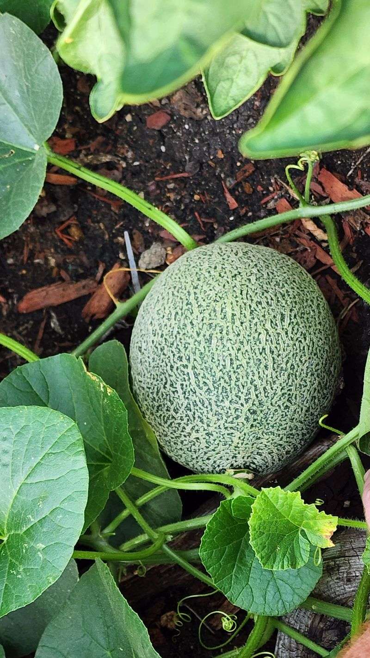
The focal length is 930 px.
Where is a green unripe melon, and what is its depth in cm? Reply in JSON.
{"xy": [234, 359], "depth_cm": 54.0}
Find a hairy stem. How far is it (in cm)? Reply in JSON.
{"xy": [124, 196], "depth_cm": 62.9}
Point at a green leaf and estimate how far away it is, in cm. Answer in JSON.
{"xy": [142, 445], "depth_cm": 60.1}
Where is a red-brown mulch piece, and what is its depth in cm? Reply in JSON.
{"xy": [55, 295], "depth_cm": 69.1}
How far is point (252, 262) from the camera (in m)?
0.565
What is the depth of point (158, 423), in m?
0.574
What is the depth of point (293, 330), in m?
0.552
